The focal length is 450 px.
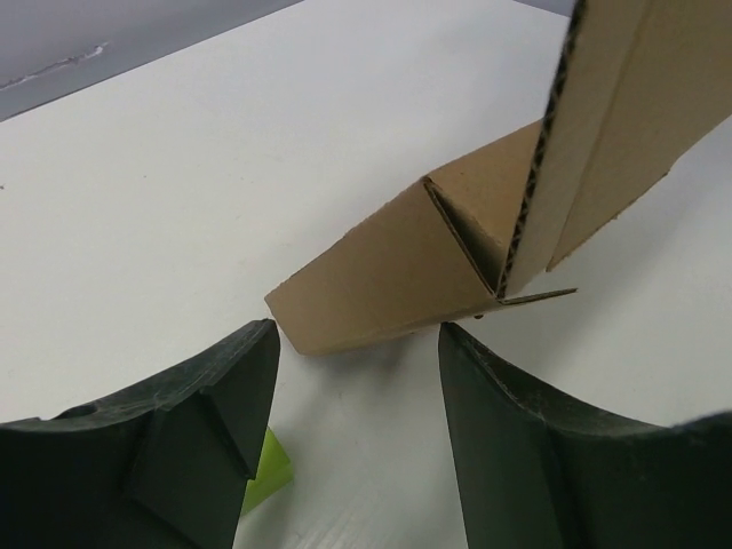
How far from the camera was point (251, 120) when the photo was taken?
1.161 ft

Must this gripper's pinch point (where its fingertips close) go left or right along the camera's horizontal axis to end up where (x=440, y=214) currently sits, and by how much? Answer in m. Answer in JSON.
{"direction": "right", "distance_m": 0.020}

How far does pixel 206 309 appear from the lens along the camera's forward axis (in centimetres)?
24.0

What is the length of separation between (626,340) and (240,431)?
0.22 meters

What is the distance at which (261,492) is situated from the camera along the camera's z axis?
6.76 inches

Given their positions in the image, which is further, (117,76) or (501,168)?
(117,76)

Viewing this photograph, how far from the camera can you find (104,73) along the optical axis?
39.2cm

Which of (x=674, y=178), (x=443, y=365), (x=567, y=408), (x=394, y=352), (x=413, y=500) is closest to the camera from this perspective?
(x=567, y=408)

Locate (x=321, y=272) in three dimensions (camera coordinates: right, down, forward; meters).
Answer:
(-0.017, -0.002, 0.156)

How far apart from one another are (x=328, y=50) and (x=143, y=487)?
1.486 ft

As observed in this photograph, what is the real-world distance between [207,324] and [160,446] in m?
0.17

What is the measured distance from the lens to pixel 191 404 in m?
0.08

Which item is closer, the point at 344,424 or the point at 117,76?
the point at 344,424

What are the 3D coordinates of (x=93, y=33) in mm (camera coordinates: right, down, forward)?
(-251, -221, 399)

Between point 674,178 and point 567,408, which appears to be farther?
point 674,178

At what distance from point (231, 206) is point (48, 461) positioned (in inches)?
10.15

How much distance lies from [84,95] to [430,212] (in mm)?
385

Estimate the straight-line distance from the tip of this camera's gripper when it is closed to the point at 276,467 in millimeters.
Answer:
66

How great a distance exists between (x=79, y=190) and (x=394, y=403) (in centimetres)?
24.8

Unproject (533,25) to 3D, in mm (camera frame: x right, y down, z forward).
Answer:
(186, -289, 506)

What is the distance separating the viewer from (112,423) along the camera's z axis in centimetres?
6.0

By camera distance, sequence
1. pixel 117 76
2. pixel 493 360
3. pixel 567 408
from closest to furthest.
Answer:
pixel 567 408, pixel 493 360, pixel 117 76

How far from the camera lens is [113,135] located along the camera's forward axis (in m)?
0.33

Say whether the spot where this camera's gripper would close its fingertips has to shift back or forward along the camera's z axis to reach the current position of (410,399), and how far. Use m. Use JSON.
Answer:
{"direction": "forward", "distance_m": 0.064}

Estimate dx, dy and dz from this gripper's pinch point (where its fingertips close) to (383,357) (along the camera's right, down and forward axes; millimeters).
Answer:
(11, 24, 78)

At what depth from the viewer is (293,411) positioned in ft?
0.68

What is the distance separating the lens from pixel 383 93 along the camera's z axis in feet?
1.29
